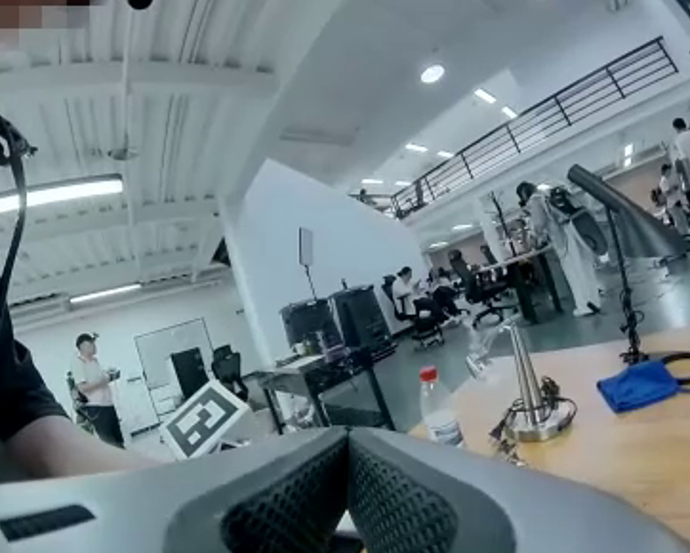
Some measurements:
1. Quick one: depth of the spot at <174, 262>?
4.14 m
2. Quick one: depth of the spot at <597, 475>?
0.29 m
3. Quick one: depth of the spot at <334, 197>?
4.39 m
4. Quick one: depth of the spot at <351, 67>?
3.05 m
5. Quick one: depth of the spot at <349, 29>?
1.51 m
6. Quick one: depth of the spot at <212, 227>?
3.98 m
